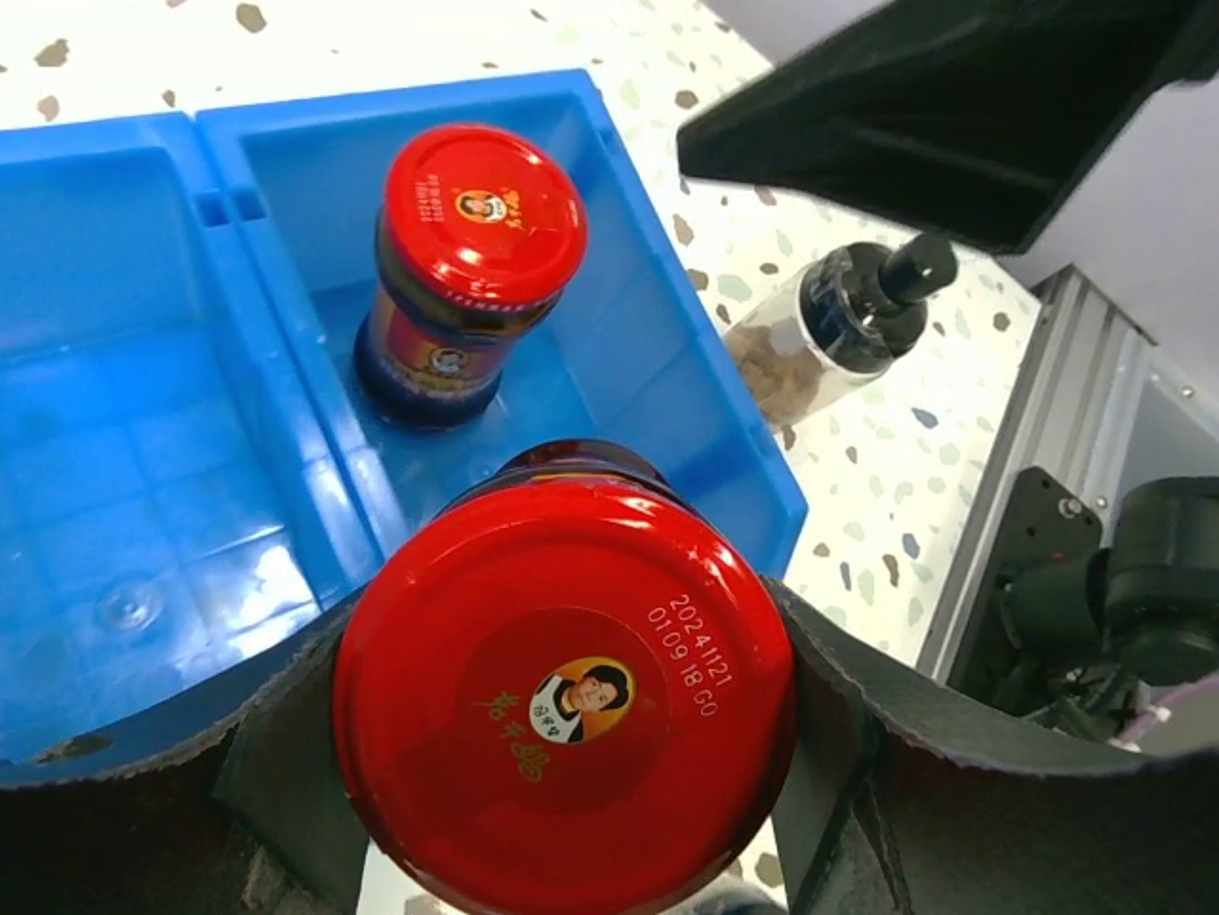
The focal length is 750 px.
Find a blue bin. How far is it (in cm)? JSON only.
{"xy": [629, 366], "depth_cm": 33.4}
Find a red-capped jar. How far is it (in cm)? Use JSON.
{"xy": [484, 227], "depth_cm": 23.2}
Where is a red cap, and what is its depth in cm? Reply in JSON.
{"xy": [564, 706], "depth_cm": 10.1}
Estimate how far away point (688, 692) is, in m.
0.102
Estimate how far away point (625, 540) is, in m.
0.098
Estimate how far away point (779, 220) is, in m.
0.482
